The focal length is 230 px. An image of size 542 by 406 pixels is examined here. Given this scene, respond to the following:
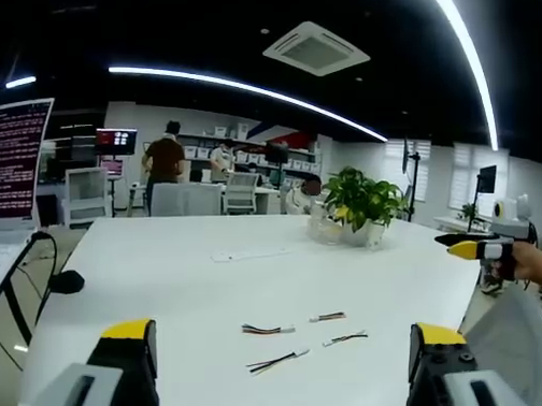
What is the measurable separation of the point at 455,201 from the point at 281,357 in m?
5.403

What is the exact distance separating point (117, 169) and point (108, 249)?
107.40 inches

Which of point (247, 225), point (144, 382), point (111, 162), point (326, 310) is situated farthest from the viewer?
point (111, 162)

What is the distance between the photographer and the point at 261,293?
0.470m

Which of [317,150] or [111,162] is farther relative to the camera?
[317,150]

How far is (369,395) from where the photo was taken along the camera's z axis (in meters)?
0.194

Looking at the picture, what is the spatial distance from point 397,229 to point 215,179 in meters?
3.712

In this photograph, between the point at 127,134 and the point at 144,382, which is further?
the point at 127,134

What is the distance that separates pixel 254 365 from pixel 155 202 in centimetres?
126.8

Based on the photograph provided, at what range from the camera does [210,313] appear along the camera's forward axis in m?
0.376

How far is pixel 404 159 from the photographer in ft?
6.741

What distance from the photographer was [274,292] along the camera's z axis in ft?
1.582

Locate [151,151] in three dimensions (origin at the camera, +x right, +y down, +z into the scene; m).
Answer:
(-1.367, -0.597, 2.291)

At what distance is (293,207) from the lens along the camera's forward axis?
8.388 ft

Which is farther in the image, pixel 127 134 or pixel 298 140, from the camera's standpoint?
pixel 298 140

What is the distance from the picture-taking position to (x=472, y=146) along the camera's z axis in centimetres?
358.3

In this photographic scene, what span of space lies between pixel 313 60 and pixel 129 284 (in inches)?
119.52

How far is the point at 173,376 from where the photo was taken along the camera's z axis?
0.211 metres

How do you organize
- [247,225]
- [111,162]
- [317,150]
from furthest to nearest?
[317,150]
[111,162]
[247,225]

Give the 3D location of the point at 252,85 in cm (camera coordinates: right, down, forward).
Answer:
(-39.0, -225.9, 394.1)

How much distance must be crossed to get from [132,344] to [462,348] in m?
0.147

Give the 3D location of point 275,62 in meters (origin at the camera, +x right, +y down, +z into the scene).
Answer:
(0.034, -2.118, 2.956)

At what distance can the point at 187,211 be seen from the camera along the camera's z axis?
137.0 cm
